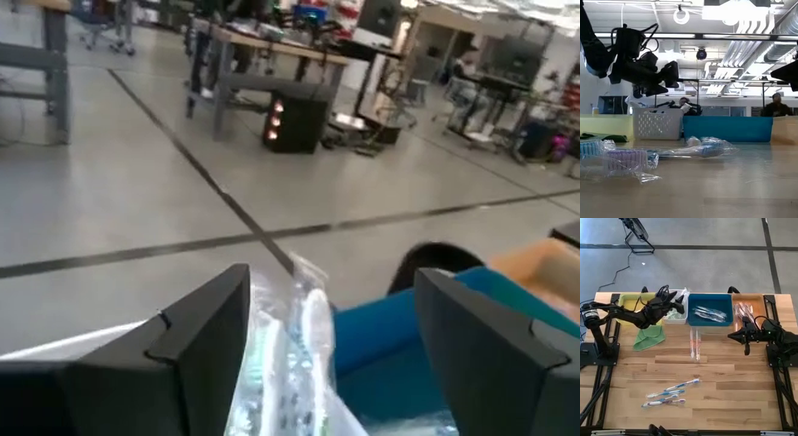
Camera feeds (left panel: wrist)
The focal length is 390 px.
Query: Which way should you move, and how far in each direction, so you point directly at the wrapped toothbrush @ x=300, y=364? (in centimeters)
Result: 0.8 cm to the left, then 5.6 cm down
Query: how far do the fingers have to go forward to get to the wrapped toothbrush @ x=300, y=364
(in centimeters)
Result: ~3.6 cm
